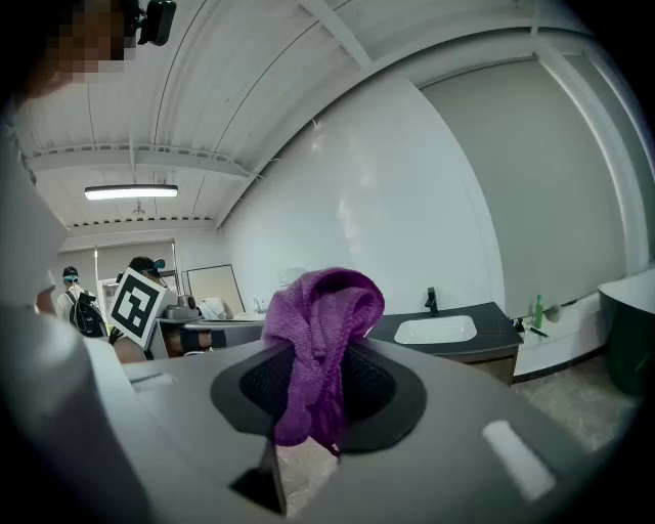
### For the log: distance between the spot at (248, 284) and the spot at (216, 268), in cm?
110.9 cm

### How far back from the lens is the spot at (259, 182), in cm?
218.9 cm

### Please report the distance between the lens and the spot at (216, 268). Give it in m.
3.140 m

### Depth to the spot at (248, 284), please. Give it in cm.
280.9 cm

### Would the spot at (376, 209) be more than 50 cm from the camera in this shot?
yes

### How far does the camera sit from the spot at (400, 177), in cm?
102.1 cm

